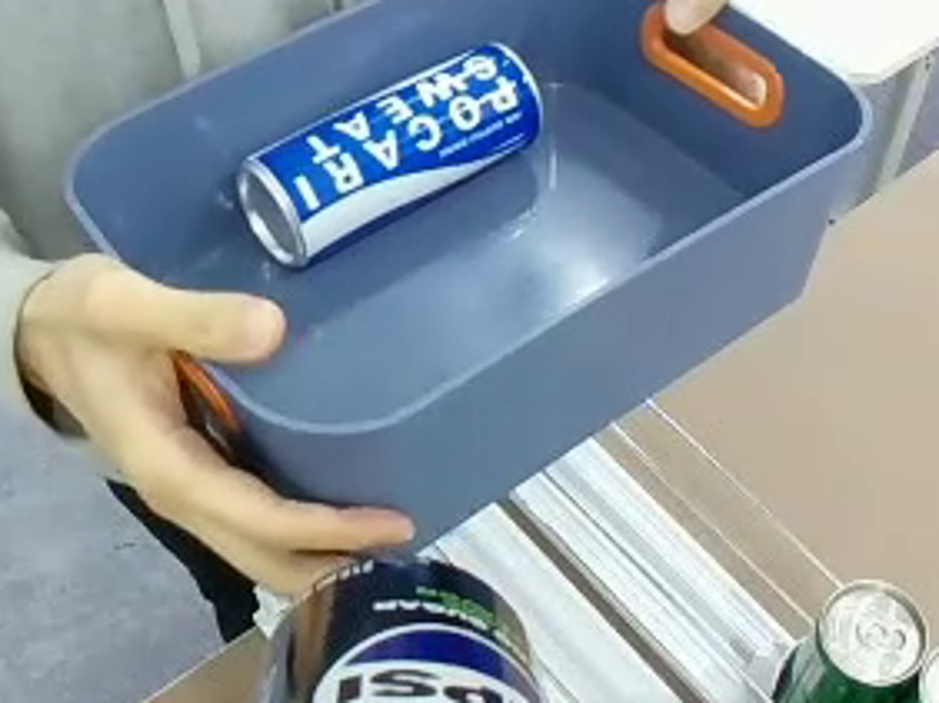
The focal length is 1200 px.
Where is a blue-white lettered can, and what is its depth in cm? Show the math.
Location: (384, 154)
Opposite edges: (251, 225), (531, 77)
Size in the image = √((531 - 251)² + (225 - 77)²) = 317 px
Physical size ≈ 14.1 cm
Depth = focal length · physical size / size in the image = 1200 · 14.1 / 317 = 53.4 cm
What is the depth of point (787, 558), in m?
0.689
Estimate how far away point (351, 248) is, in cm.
52.9
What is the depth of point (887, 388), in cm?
75.2
